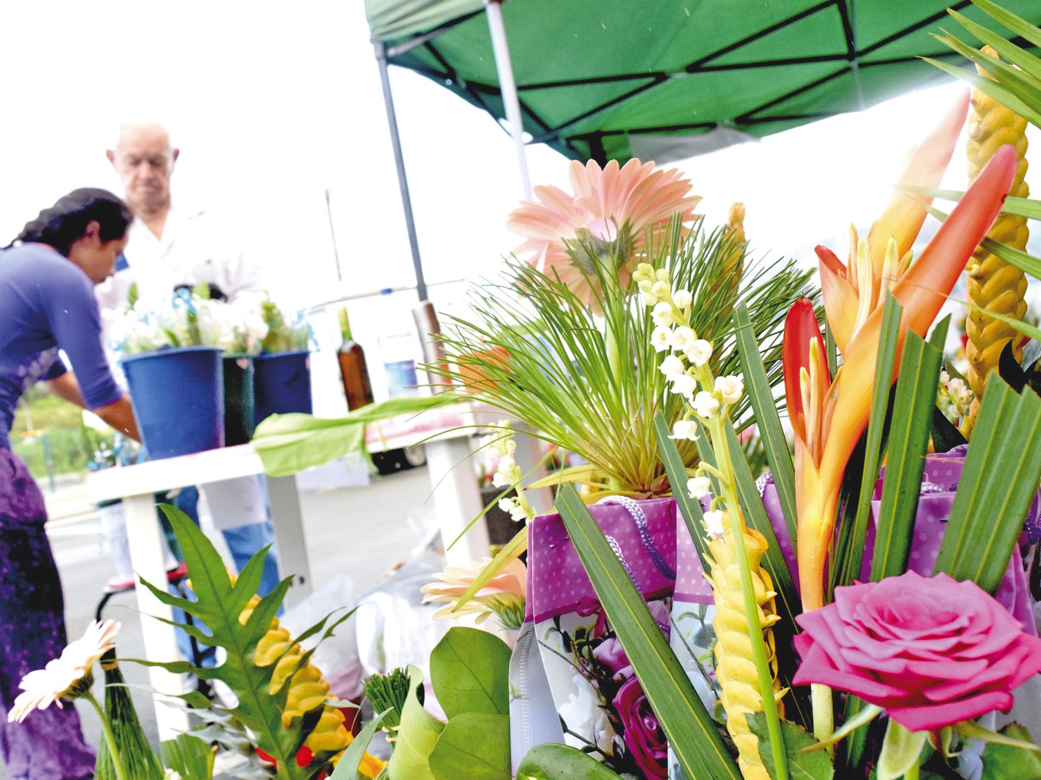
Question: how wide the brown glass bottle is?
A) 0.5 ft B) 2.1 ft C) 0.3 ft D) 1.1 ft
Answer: C

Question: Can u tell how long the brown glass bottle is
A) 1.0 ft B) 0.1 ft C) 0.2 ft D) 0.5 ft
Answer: A

